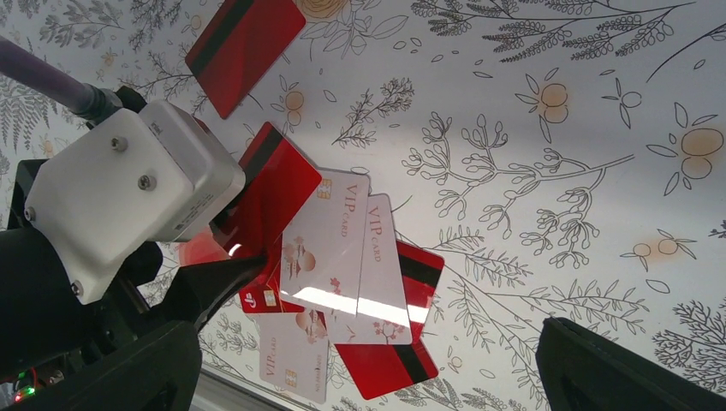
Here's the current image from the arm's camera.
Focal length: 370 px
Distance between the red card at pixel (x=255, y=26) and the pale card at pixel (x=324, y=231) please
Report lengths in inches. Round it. Approximately 5 inches.
